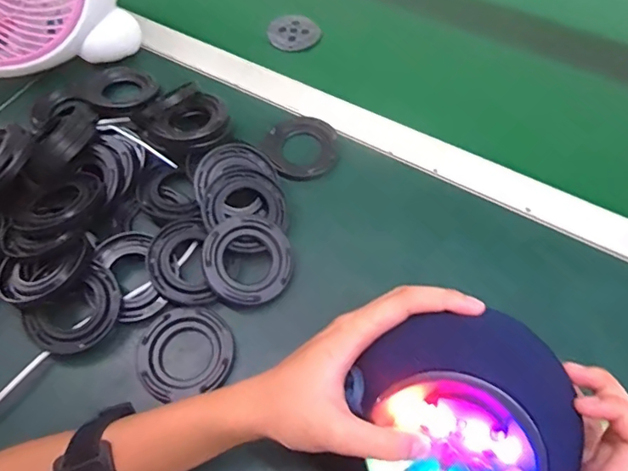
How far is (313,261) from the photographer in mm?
454

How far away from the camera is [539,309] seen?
422mm

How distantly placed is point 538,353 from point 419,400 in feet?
0.278

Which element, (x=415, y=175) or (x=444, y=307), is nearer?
(x=444, y=307)

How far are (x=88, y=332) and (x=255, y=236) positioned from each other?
15.2 centimetres

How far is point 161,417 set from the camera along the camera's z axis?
0.984 feet

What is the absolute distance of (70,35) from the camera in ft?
1.690

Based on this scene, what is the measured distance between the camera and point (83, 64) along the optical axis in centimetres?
54.9

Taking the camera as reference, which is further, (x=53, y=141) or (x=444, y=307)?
(x=53, y=141)

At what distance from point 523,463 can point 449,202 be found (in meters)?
0.249

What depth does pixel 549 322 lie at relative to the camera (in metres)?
0.416

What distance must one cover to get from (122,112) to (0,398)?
28.2cm

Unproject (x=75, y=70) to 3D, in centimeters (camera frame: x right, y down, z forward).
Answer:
(-26.3, -18.1, 54.9)

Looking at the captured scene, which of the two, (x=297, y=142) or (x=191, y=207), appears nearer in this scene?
(x=191, y=207)

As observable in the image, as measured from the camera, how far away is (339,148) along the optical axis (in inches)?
19.23

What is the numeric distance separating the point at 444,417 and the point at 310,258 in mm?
212

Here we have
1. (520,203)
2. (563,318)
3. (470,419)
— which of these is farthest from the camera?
(520,203)

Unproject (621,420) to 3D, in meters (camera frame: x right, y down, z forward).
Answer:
(0.156, 0.094, 0.261)

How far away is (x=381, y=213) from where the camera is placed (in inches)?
18.58

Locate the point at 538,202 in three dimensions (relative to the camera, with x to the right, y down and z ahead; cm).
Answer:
(20.6, -3.0, 46.9)

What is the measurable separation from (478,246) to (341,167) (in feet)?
0.474

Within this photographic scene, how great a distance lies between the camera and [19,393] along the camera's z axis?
0.380 metres

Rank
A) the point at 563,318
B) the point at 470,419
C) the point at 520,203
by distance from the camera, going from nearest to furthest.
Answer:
1. the point at 470,419
2. the point at 563,318
3. the point at 520,203
